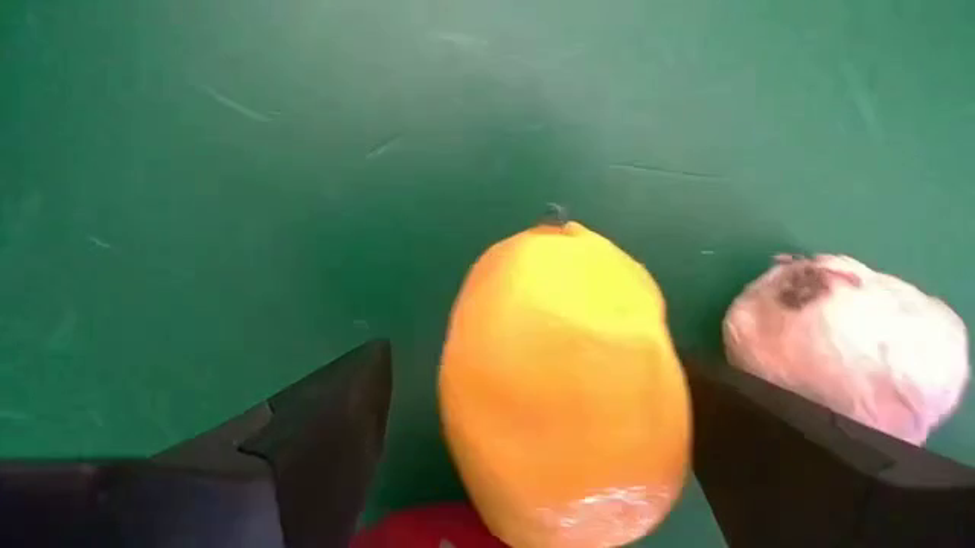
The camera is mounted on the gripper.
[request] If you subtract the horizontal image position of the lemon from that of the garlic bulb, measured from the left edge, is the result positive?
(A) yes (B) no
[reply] A
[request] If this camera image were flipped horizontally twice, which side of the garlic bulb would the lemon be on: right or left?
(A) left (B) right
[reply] A
